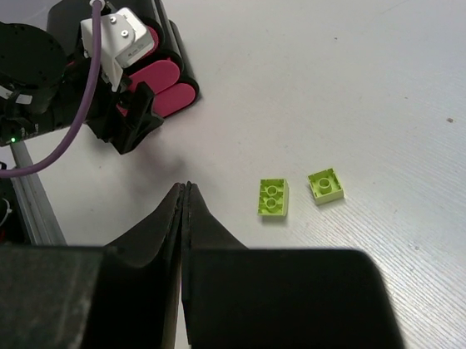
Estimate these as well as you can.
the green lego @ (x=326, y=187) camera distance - 0.370 meters.
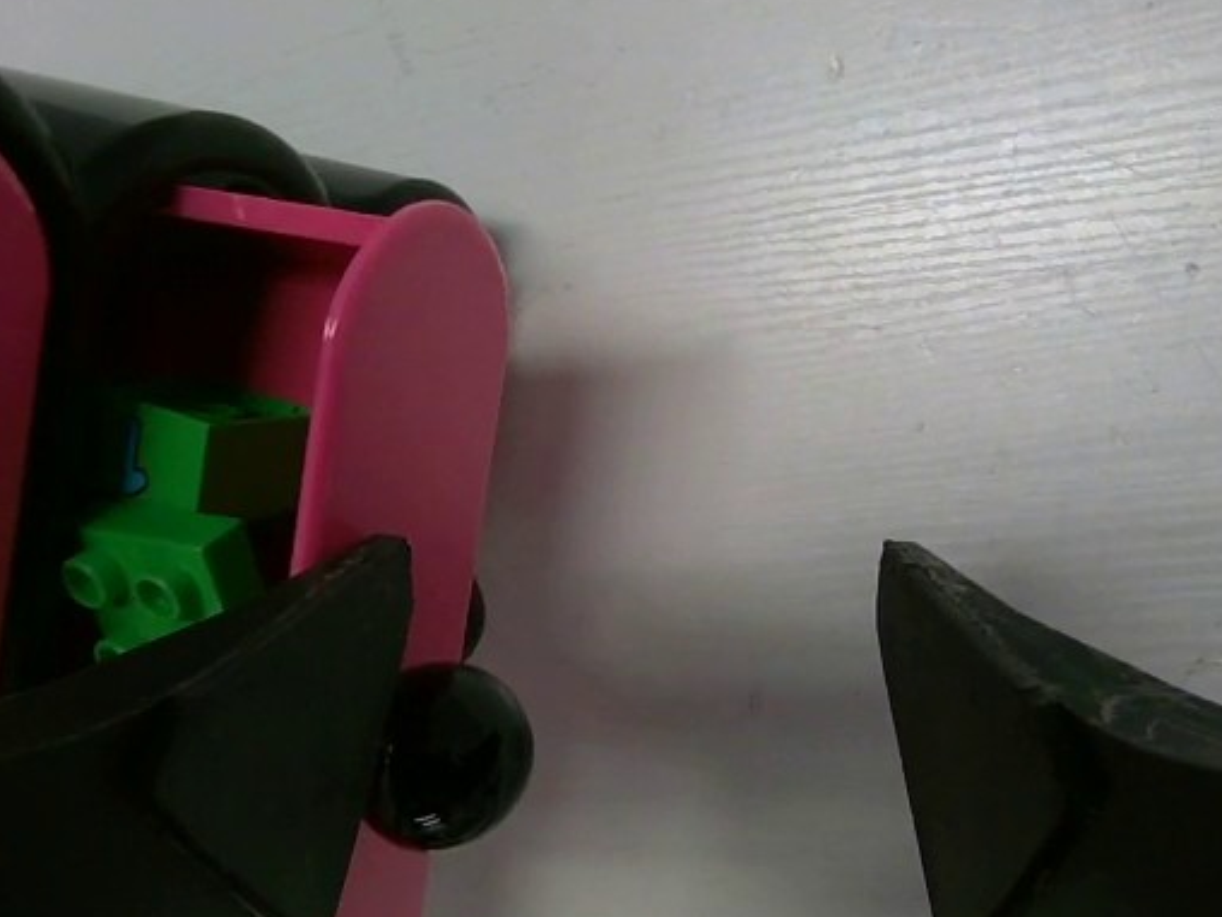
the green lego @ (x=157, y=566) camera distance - 0.140 meters.
